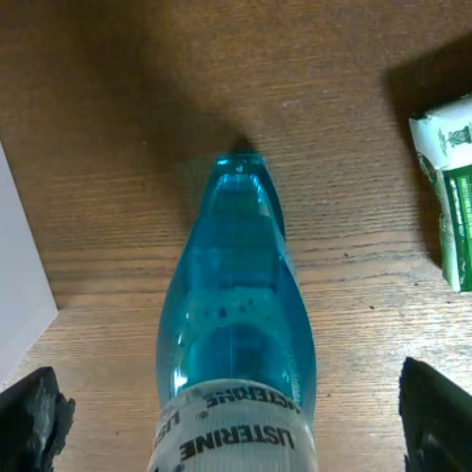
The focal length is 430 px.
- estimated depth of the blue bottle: 4 inches
